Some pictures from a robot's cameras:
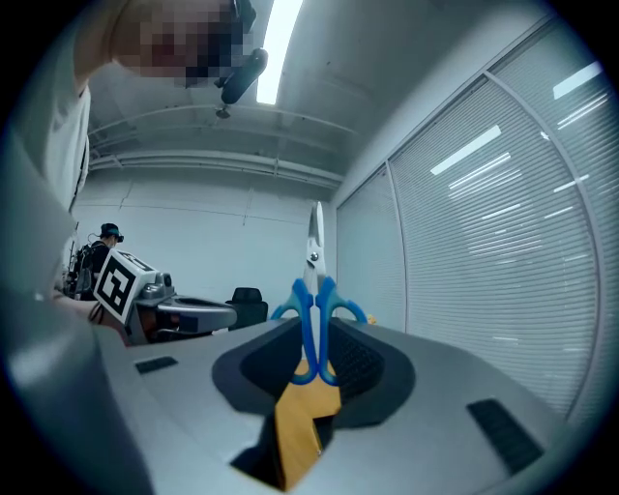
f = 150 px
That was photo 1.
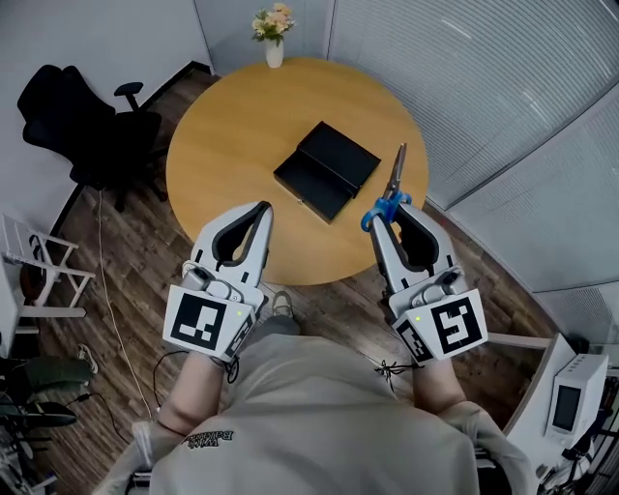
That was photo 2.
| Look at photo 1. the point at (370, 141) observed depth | 5 ft |
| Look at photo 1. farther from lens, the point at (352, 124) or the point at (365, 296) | the point at (352, 124) |
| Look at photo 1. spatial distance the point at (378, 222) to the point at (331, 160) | 6 ft |
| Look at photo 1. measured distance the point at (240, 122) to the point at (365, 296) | 10 ft |
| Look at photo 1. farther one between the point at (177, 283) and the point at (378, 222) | the point at (177, 283) |
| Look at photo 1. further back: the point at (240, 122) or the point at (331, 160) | the point at (331, 160) |
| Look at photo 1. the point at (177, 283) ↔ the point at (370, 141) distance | 10 ft |
